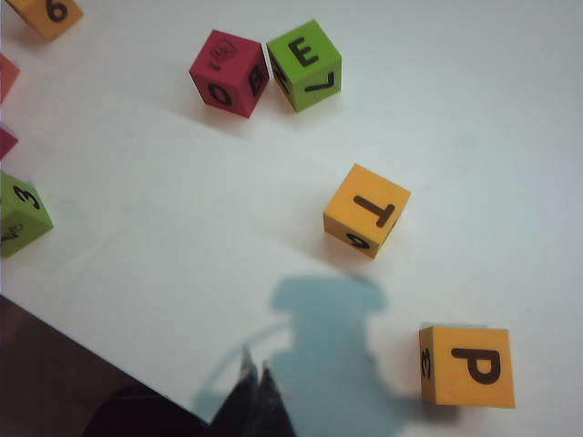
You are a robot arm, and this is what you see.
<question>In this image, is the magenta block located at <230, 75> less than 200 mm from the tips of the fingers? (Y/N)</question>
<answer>N</answer>
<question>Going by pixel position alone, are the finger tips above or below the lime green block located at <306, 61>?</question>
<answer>below</answer>
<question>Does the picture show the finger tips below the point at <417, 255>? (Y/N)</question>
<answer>Y</answer>
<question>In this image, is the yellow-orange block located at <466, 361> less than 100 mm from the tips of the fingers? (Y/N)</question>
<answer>N</answer>
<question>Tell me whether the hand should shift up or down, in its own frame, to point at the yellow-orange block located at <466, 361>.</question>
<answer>down</answer>
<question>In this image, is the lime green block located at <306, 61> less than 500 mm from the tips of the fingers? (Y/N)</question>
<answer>Y</answer>
